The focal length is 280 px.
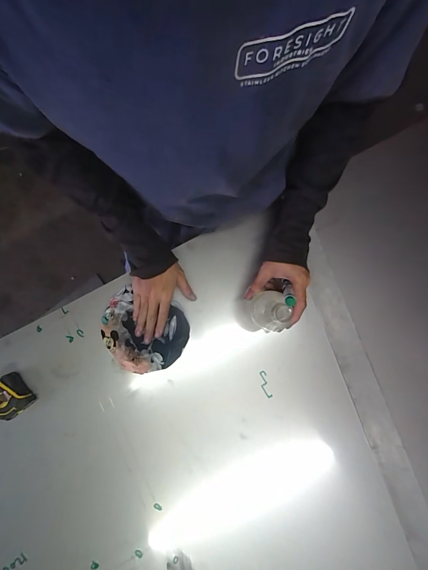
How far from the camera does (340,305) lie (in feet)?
1.907

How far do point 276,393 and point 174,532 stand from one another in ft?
1.008

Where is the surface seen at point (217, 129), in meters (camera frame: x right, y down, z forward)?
(0.002, -0.154, 0.279)

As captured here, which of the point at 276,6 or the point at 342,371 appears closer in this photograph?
the point at 276,6

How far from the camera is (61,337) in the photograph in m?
0.539

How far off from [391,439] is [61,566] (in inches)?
24.74

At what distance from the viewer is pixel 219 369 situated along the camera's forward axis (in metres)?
0.556

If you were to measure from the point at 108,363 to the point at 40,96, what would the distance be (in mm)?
448

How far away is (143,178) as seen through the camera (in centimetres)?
34.1

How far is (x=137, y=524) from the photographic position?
19.41 inches

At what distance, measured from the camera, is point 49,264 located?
1.329 meters

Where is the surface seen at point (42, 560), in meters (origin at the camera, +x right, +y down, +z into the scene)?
(-0.306, 0.492, 0.470)

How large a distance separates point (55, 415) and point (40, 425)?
3.3cm

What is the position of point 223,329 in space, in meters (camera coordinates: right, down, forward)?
(0.017, 0.090, 0.574)

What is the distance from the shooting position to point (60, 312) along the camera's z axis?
0.546m

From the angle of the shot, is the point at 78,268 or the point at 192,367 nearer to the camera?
the point at 192,367

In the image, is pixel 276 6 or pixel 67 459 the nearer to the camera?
pixel 276 6

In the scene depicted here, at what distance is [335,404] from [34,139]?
643 millimetres

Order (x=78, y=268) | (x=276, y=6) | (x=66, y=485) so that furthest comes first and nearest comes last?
(x=78, y=268), (x=66, y=485), (x=276, y=6)

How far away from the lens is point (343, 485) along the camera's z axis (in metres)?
0.515

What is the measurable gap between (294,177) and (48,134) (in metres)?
0.370

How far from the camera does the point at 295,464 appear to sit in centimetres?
51.9

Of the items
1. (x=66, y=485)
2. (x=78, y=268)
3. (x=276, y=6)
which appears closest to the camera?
(x=276, y=6)
